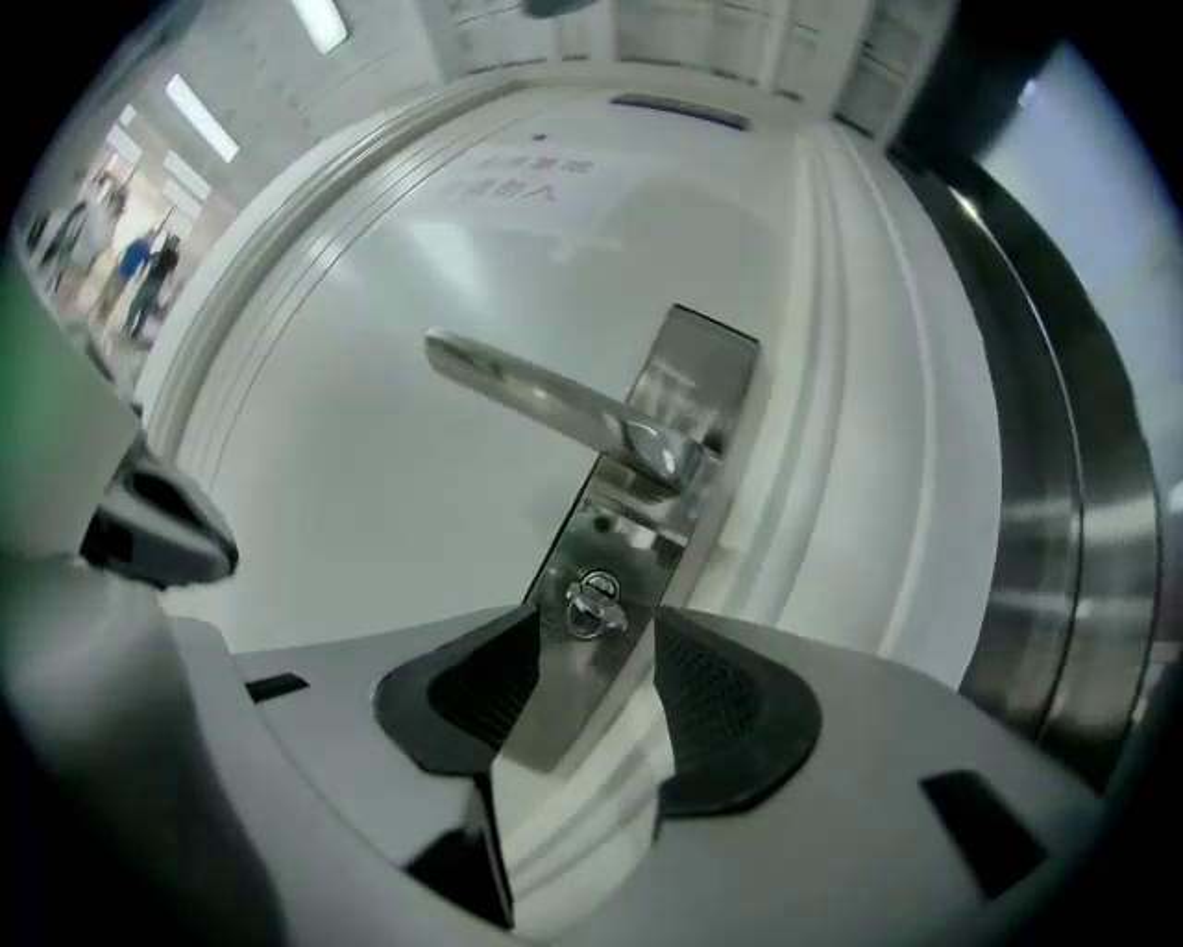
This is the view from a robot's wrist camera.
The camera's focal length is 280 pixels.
> How wide does the hand have to open to take the lever handle? Answer in a sentence.
My estimate is 2.0cm.
> Estimate how far from the lens the steel lock plate is. Tell me briefly.
17.1cm from the camera.
> Which lies at the greater depth: the small metal key or the lever handle? Answer in a sentence.
The small metal key is farther.
